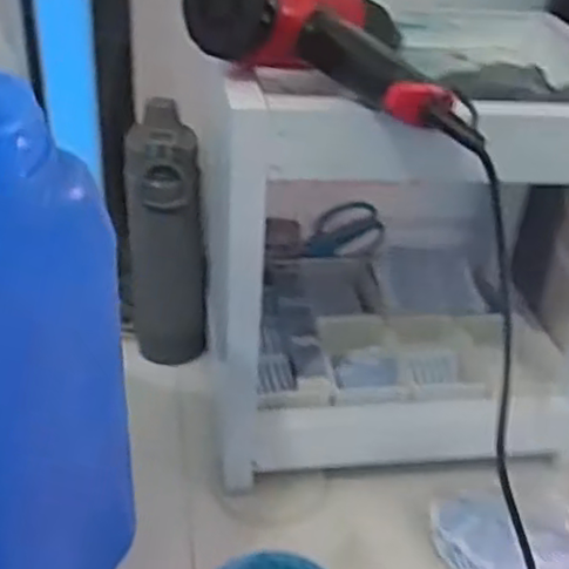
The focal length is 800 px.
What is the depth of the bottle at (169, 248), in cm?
81.9
